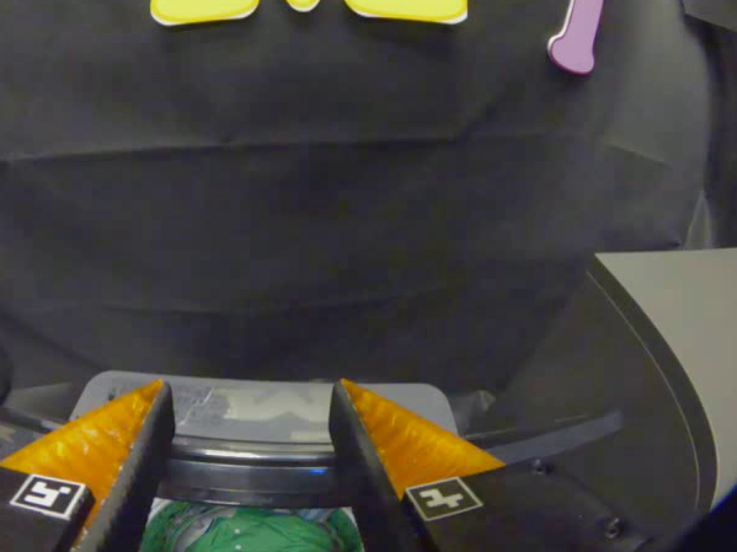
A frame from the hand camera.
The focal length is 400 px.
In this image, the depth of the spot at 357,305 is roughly 52.0 cm.
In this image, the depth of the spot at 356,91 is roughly 34.0 cm.
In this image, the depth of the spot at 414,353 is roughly 60.2 cm.
